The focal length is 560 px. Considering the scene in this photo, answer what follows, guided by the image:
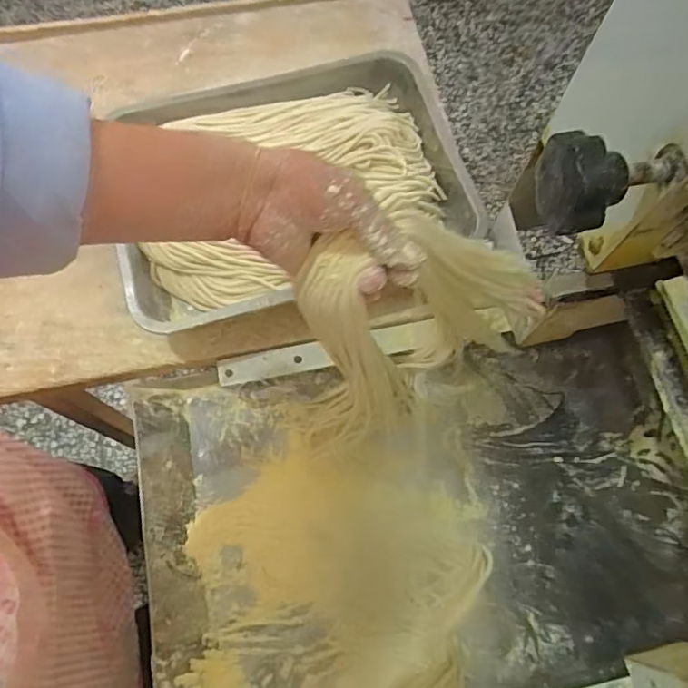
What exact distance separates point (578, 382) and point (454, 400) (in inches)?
6.17

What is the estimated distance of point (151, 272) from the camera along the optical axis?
62.0 cm

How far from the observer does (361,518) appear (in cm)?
62.4

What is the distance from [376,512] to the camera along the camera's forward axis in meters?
0.627

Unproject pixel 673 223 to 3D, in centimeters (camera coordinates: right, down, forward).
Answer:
(23.4, -8.5, 39.5)

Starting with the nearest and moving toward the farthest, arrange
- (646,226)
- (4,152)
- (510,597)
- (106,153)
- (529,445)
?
1. (4,152)
2. (106,153)
3. (646,226)
4. (510,597)
5. (529,445)

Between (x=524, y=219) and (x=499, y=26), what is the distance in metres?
1.416

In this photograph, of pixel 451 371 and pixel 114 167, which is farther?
pixel 451 371

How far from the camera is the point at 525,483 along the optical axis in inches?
25.53

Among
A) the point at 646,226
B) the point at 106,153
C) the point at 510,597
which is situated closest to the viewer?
the point at 106,153

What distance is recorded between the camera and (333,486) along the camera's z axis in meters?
0.636

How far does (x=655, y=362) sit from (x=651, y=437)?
21.6 centimetres

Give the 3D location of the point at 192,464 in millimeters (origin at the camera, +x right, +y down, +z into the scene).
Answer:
(-172, 137, 634)

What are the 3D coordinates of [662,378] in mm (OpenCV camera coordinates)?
(279, 31, 490)

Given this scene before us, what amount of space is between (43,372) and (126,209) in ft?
1.232

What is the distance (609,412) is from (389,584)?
13.13 inches

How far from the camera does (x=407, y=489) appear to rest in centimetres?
63.8

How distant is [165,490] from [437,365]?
0.334 metres

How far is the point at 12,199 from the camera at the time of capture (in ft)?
0.879

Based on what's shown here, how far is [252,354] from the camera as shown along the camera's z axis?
24.49 inches

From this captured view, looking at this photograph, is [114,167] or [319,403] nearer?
[114,167]

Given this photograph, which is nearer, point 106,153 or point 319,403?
point 106,153

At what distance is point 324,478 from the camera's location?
0.639 m
